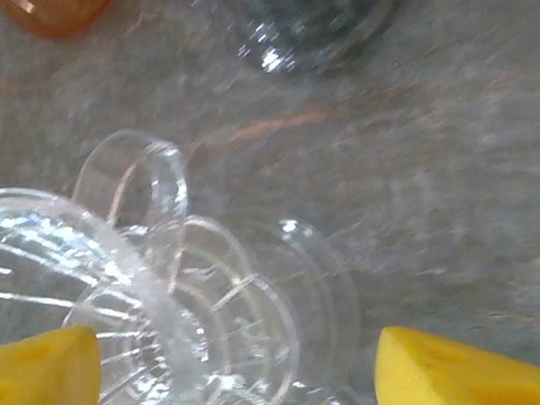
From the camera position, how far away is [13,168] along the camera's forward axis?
0.346 metres

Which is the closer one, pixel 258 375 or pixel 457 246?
pixel 457 246

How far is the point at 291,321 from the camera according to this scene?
0.901ft

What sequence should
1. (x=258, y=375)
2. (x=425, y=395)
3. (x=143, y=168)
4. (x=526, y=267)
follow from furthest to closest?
(x=143, y=168) > (x=258, y=375) > (x=526, y=267) > (x=425, y=395)

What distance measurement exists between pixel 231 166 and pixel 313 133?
5.0 centimetres

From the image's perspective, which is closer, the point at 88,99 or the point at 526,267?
the point at 526,267

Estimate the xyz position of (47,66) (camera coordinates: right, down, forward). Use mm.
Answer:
(-154, -94, 339)

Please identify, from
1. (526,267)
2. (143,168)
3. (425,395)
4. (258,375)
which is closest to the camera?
(425,395)

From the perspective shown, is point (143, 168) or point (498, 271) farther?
point (143, 168)

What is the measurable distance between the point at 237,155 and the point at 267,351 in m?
0.106

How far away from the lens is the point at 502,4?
24.4cm

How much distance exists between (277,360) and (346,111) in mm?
135

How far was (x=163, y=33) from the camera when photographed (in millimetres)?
308

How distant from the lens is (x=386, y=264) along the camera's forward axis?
0.260m

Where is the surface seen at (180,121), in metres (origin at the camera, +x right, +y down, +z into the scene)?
(-0.054, -0.048, 0.302)

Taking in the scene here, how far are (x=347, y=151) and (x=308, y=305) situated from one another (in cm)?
8.2

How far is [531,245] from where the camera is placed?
0.783 feet

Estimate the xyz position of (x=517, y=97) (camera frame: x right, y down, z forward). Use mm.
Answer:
(114, -49, 241)

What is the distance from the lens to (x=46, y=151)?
0.337m

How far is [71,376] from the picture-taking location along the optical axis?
80 mm

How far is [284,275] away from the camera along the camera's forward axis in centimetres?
27.7

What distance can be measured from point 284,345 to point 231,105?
133mm

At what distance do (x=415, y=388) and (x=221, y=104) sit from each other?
23.5cm
